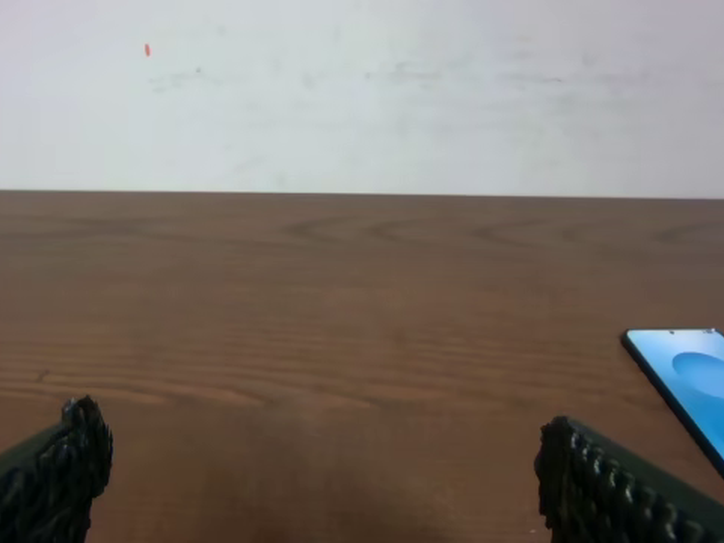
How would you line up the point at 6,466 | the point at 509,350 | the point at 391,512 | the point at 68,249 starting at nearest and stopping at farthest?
the point at 6,466
the point at 391,512
the point at 509,350
the point at 68,249

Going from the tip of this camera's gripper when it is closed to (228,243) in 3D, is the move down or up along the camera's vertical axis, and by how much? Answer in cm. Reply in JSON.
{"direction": "up", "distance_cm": 6.3}

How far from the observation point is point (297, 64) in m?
0.53

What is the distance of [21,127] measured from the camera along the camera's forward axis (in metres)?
0.55

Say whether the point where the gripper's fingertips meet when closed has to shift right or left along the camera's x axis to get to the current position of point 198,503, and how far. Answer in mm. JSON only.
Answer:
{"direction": "left", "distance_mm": 80}

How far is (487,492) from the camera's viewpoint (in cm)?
27.4

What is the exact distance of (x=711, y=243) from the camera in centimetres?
53.9

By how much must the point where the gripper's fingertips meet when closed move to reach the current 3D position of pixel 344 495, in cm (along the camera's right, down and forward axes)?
(-0.2, 8.9, 17.2)

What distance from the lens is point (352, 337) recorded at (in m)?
0.38

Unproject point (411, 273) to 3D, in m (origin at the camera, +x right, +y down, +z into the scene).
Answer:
(0.044, 0.002, 0.463)

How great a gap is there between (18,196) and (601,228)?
0.69 m

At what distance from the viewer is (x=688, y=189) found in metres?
0.64

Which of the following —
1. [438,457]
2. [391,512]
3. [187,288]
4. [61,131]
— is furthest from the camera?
[61,131]

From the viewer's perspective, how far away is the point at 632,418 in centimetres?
32.5

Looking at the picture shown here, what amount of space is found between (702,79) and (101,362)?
0.67 meters

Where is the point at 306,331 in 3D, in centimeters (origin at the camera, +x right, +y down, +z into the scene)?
(-4.4, 4.7, 38.4)

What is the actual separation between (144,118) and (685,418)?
1.905 ft

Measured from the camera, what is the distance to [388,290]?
0.44 meters

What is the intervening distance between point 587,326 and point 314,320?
21.9 cm

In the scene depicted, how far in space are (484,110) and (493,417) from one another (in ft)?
1.24

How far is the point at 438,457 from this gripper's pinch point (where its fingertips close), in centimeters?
21.7

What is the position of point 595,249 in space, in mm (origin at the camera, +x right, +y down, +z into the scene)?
(236, -22, 518)

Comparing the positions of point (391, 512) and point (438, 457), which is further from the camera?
point (438, 457)

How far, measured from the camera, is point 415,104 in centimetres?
56.4

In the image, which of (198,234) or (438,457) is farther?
(198,234)

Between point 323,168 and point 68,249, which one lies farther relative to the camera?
point 323,168

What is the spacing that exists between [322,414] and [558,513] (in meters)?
0.23
